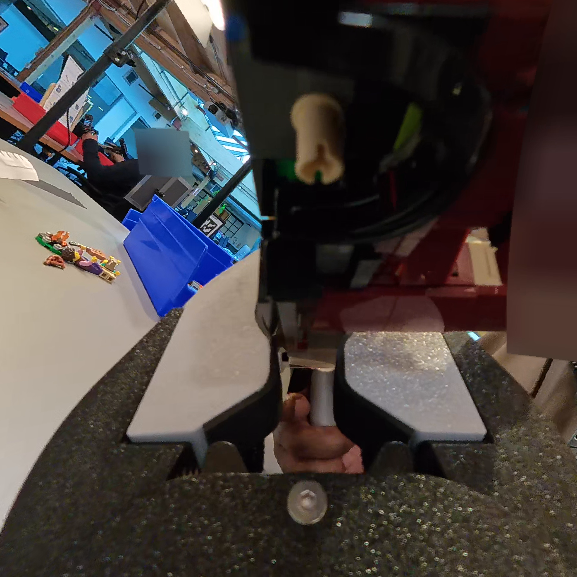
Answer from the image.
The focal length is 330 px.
Depth of the tan peg at (x=316, y=140) from the viewer in cm? Format: JSON Answer: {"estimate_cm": 5.1}
distance from camera to the surface at (x=121, y=164) in cm? Format: JSON Answer: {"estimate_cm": 203.4}
Looking at this photo, what's the depth of the big toy brick model at (x=406, y=136) in cm? Format: JSON Answer: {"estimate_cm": 5.1}
Is the surface at (x=91, y=151) further away from the camera than the blue bin at (x=170, y=261)? Format: JSON Answer: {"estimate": true}
Is the surface at (x=215, y=223) nearer the camera than the surface at (x=258, y=537), or is it the reverse? Format: JSON Answer: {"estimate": "surface at (x=258, y=537)"}
